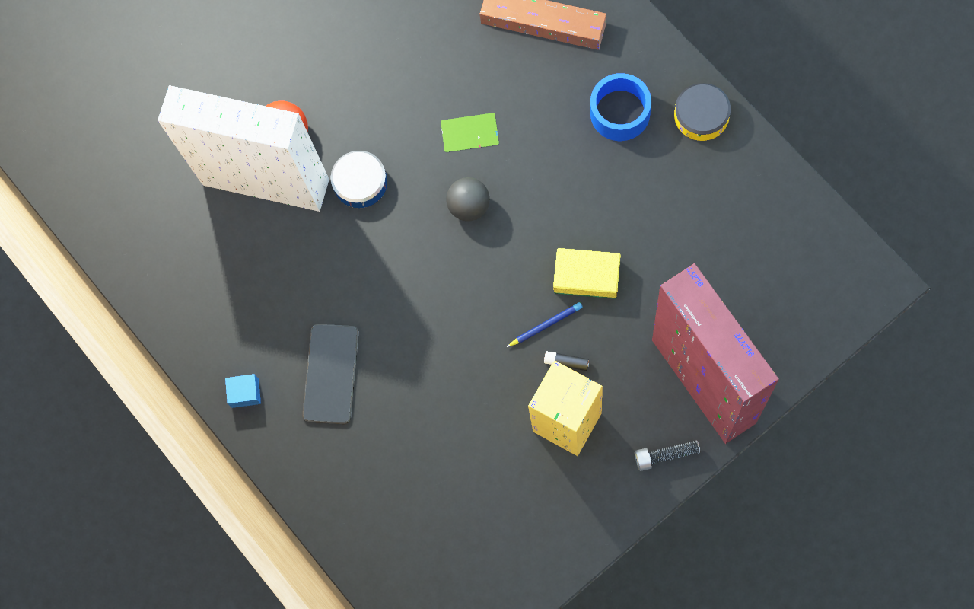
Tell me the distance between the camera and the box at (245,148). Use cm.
About 226 centimeters.
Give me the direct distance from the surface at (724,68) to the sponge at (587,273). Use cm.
About 120 centimeters.
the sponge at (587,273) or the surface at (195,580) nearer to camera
The sponge at (587,273).
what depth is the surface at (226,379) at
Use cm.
About 239 centimeters.
